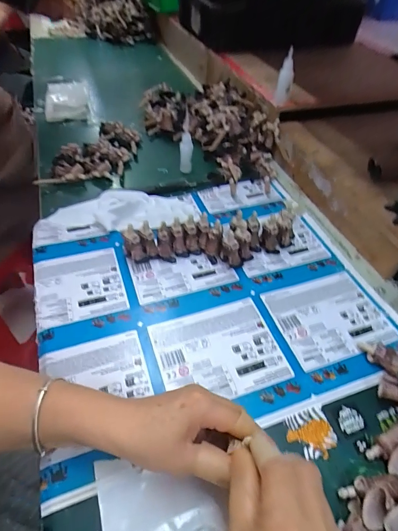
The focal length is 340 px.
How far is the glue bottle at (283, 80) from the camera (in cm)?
60.6
